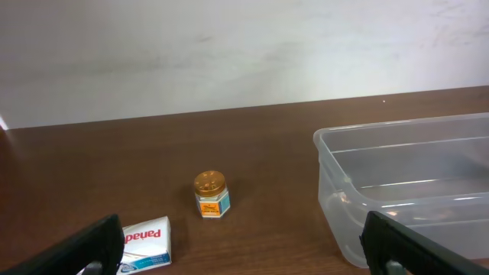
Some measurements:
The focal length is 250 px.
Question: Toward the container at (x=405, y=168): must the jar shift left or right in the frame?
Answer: Right

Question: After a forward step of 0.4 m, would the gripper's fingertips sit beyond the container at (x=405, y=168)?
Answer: Yes

